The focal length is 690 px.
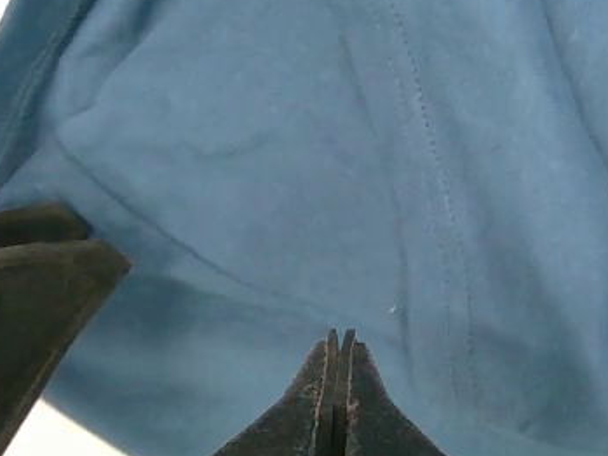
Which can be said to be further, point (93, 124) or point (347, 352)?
point (93, 124)

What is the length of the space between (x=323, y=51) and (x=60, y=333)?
4.24 inches

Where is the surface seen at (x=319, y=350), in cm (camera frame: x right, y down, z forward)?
(0.3, 2.5, 14.0)

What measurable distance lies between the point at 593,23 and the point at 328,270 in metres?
0.101

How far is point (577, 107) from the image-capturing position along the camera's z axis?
17.6cm

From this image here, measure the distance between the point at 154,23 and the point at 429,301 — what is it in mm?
121

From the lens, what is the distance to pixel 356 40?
19.5cm

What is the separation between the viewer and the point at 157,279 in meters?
0.233

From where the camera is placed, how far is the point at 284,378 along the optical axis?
221mm

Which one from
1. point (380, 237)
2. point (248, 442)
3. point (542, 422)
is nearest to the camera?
point (248, 442)

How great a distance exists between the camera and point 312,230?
210 millimetres

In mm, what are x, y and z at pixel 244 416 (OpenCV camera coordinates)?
(-20, 64, 231)

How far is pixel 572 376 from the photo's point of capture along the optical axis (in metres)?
0.173

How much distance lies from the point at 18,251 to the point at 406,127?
0.109 meters

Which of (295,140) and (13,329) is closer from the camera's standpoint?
(13,329)

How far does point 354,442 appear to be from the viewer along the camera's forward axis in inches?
3.48

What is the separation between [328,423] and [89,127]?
0.541 feet

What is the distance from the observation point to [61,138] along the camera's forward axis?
237 millimetres

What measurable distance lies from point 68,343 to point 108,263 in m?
0.025

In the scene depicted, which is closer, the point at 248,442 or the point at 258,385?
the point at 248,442

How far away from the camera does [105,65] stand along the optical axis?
228 mm

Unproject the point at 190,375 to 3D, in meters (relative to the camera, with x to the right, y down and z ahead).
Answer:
(-0.038, 0.051, 0.236)

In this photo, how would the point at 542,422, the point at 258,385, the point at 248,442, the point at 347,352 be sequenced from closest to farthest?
the point at 248,442
the point at 347,352
the point at 542,422
the point at 258,385
